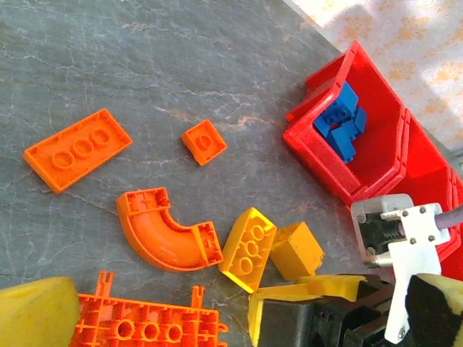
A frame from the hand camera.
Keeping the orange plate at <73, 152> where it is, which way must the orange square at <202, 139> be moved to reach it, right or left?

left

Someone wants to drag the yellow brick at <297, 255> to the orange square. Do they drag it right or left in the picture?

left

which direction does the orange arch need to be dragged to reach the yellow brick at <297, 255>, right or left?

right

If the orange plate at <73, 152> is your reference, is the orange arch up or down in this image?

down

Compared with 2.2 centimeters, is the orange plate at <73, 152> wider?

yes

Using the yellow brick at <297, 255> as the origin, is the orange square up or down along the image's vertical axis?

up

